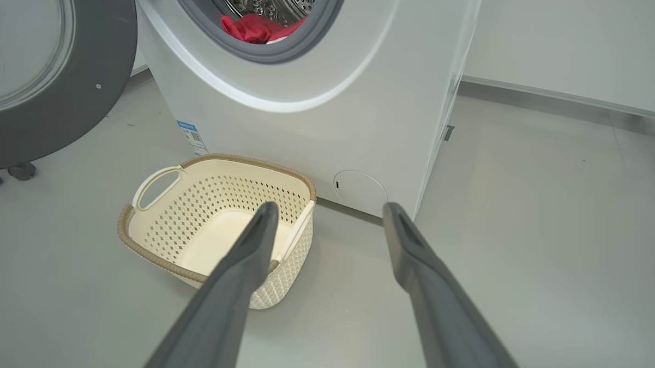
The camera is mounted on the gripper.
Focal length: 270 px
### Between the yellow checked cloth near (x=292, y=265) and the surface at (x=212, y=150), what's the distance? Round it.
not visible

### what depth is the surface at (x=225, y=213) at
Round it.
around 57 cm

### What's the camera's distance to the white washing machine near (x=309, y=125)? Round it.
around 45 cm

